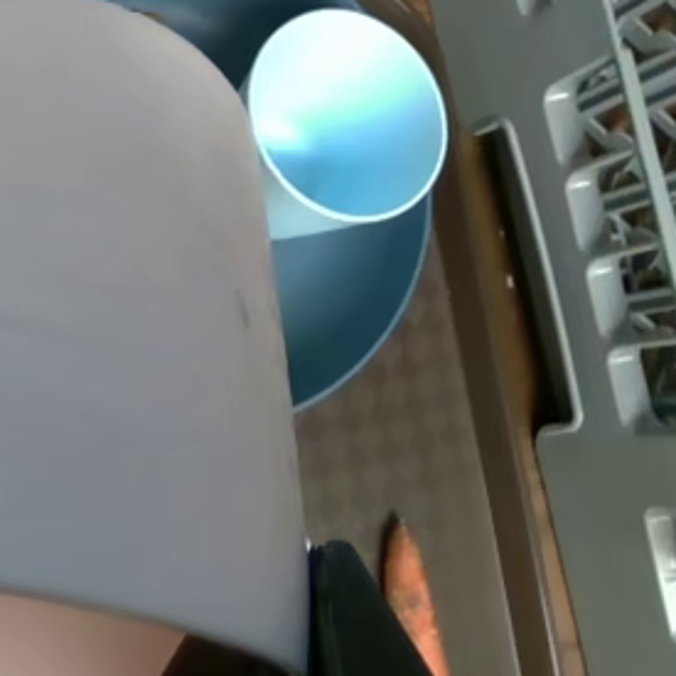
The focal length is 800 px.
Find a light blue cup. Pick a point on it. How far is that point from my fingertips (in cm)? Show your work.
Where the fingertips would meet: pixel (278, 581), depth ≈ 9.5 cm
Light blue cup: pixel (342, 99), depth ≈ 30.8 cm
Forward = object depth − fingertip depth = 30.8 − 9.5 = 21.3 cm
Right of the fingertips ≈ 2.3 cm
Down from the fingertips ≈ -11.0 cm
Distance = √(forward² + right² + down²) = √(21.3² + 2.3² + (-11.0)²) = 24.1 cm
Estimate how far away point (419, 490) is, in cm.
36.6
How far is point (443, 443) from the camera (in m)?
0.374
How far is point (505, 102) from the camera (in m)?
0.373
